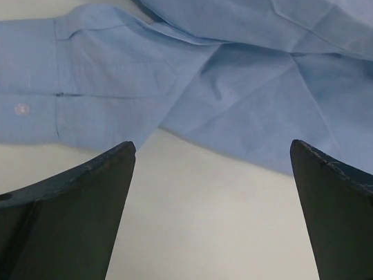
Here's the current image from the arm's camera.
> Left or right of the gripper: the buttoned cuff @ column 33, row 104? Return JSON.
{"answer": "left"}
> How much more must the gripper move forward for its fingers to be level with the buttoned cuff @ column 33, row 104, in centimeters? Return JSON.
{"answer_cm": 7.0}
